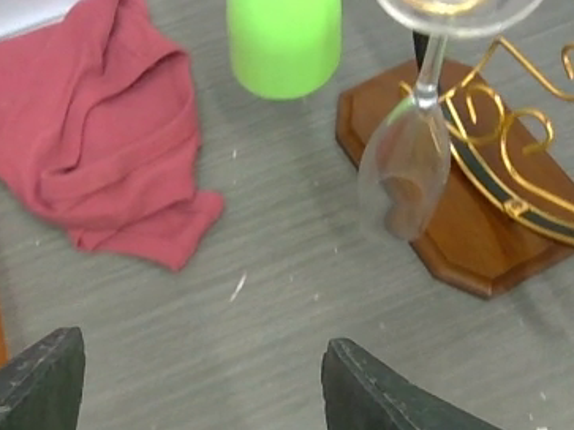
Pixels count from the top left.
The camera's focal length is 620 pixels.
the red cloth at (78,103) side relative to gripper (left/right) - Left
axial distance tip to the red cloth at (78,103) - 372 mm
